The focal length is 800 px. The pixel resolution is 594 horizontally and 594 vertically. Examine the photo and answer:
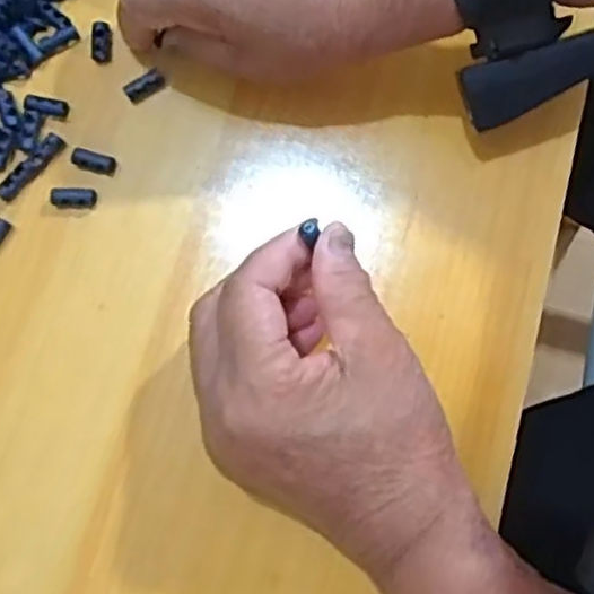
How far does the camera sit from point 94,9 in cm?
38.7

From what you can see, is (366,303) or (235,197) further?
(235,197)

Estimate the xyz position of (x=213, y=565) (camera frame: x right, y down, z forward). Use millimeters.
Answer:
(-31, 105, 350)

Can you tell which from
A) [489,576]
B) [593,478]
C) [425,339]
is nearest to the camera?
[489,576]

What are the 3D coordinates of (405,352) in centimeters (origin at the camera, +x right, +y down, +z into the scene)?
(4.1, 2.0, 30.1)

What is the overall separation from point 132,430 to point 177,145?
12.6cm

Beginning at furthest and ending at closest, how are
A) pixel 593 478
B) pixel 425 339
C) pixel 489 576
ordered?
pixel 593 478, pixel 425 339, pixel 489 576

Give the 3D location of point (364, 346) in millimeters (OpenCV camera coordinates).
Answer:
(25, 17, 297)

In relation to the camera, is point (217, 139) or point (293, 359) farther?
point (217, 139)

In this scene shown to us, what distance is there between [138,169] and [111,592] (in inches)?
6.89

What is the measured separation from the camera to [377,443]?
28.8cm

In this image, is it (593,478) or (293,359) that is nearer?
(293,359)

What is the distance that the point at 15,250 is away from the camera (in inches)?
14.85

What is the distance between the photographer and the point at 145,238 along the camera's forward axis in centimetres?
37.1

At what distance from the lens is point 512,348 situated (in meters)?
0.35

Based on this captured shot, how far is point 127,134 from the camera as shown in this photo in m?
0.38

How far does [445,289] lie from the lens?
1.162 feet

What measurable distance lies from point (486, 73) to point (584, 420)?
20.1 centimetres

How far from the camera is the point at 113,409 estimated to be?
363mm

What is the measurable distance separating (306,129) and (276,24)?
2.92 inches

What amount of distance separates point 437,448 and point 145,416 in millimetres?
131

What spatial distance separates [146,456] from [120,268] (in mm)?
81

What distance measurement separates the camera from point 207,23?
312 mm
